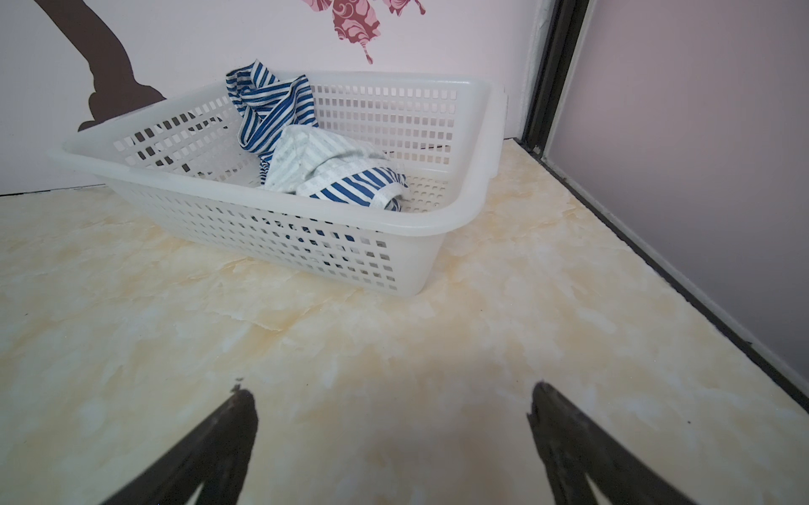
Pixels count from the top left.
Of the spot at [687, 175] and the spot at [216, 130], the spot at [687, 175] is lower.
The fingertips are 9cm off the table.
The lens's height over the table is 19cm.
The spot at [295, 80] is 10cm above the table.
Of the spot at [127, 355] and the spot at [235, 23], the spot at [127, 355] is lower.
